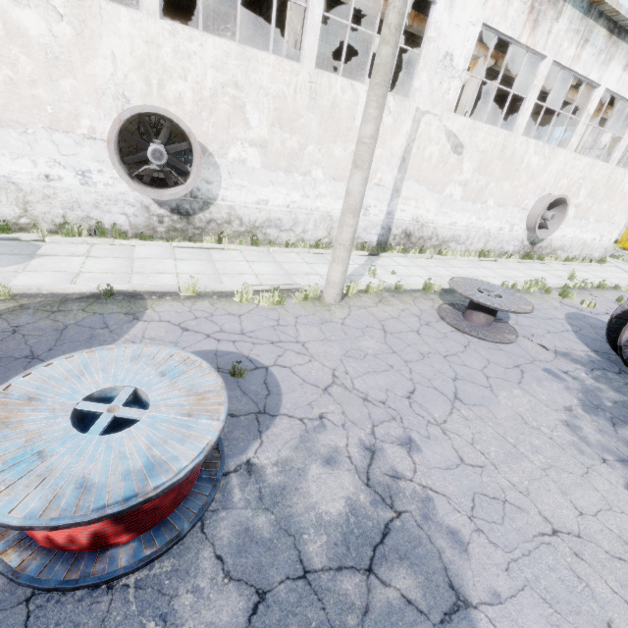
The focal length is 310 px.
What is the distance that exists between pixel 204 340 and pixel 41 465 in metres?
3.29

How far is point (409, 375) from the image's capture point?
578 cm

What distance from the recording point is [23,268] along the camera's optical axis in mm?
6727

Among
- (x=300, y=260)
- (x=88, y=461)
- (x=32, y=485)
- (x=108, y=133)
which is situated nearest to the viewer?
(x=32, y=485)

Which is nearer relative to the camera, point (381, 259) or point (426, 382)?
point (426, 382)

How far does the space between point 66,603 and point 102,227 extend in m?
9.22

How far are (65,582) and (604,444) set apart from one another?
23.3 feet

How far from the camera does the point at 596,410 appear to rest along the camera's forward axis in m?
5.84

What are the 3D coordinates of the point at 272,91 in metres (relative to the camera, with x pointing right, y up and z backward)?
(-1.21, 6.44, -9.09)

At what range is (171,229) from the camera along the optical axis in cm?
981

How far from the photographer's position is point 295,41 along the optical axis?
11.1 metres

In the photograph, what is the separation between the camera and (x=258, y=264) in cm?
947

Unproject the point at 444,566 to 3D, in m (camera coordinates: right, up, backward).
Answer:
(1.27, -2.46, -3.05)

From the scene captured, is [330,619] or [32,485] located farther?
[330,619]

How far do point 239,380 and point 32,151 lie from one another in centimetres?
817

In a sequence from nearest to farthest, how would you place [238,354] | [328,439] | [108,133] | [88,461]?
[88,461], [328,439], [238,354], [108,133]

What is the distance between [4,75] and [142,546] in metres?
10.0

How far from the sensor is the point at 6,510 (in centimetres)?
206

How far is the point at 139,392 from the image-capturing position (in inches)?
127

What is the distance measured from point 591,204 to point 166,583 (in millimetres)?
24286

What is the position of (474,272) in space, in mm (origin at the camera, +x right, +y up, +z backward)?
(6742, 1753, -13195)

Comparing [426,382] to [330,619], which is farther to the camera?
[426,382]

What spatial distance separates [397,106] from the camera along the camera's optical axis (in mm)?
10750
